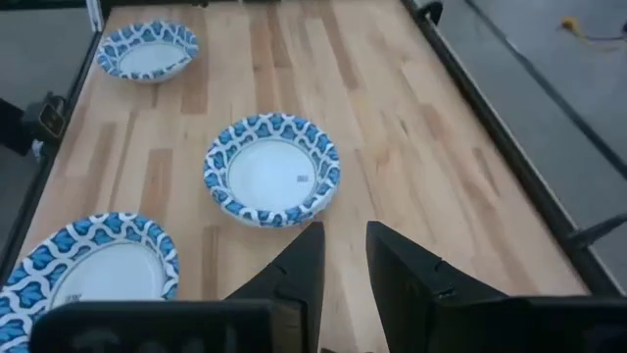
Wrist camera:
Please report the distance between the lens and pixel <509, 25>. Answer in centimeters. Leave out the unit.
248.0
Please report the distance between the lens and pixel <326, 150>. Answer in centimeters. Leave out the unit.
45.6
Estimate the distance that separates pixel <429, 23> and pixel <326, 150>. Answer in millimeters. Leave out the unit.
511
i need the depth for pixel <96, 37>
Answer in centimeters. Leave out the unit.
68.3
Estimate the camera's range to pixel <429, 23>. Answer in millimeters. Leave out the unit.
750
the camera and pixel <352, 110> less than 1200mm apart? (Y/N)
Y
